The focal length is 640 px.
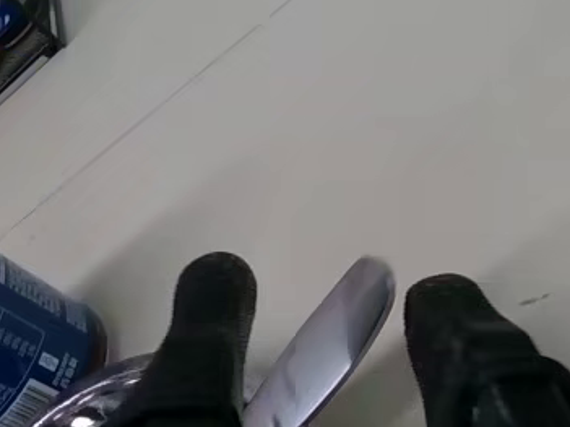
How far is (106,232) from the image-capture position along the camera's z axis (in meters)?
0.258

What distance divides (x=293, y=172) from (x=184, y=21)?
16.2 centimetres

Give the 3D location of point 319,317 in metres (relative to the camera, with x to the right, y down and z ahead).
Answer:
(0.005, 0.017, 0.101)

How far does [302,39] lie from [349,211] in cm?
10.0

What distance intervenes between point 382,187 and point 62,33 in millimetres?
346

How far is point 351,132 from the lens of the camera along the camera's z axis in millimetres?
206

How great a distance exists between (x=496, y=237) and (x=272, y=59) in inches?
5.55

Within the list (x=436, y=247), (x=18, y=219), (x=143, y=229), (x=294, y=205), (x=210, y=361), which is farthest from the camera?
(x=18, y=219)

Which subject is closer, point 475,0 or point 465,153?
point 465,153

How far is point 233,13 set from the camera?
0.308m

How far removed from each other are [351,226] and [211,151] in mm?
86

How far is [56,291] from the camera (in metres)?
0.212

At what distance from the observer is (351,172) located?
0.637ft

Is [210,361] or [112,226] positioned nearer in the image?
[210,361]

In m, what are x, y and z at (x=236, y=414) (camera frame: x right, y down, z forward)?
(-0.006, 0.023, 0.072)

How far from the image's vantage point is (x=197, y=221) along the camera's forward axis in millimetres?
225

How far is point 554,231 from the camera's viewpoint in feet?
0.470

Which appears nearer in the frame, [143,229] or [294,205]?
[294,205]

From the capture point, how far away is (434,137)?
0.183 m

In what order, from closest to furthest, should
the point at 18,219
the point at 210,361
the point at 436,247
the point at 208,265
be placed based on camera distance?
the point at 210,361 → the point at 208,265 → the point at 436,247 → the point at 18,219

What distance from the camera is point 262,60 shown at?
265 mm

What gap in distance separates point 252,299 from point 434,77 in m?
0.124

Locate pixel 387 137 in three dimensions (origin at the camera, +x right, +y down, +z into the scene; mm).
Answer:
(30, -22, 194)
